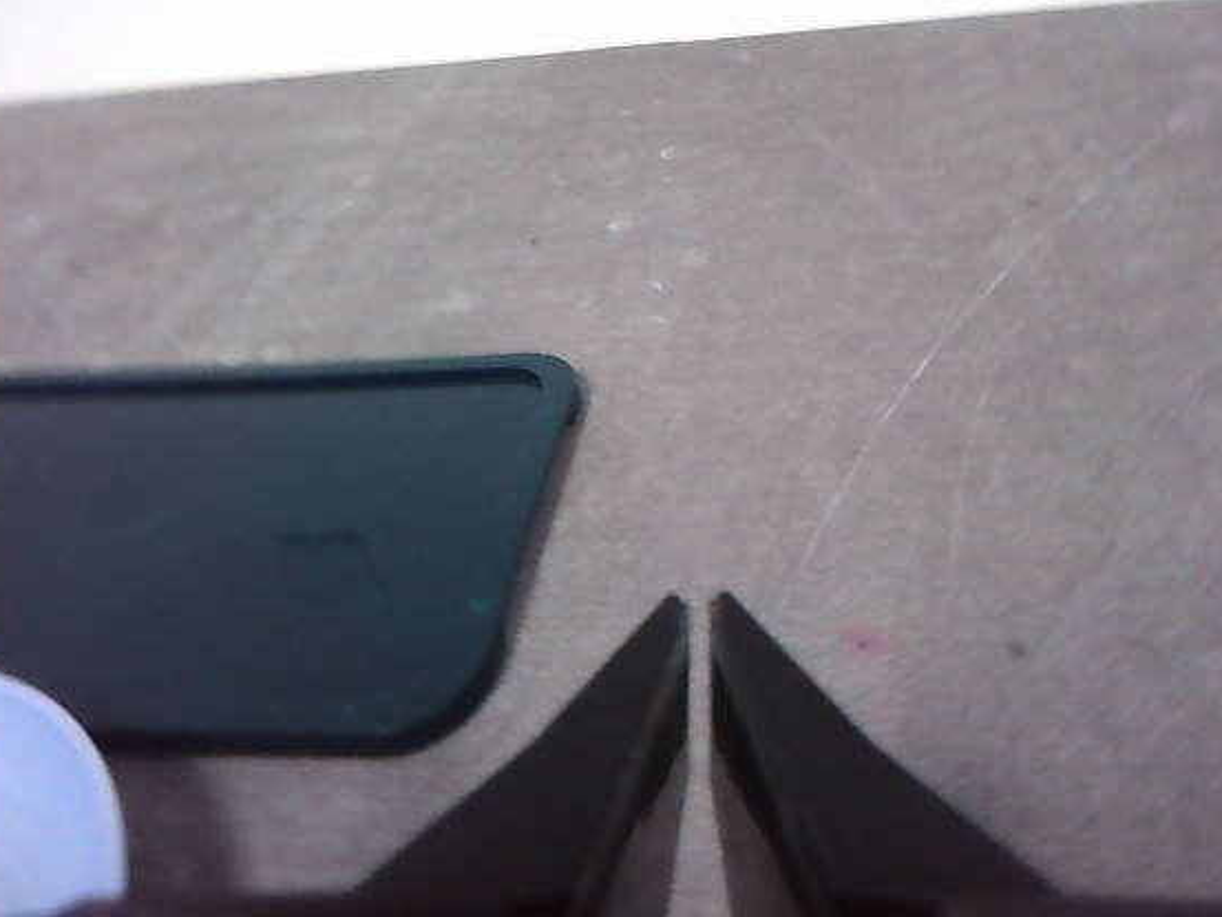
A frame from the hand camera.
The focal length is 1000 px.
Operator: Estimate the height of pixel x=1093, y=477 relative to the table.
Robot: It's 0.0 centimeters up.
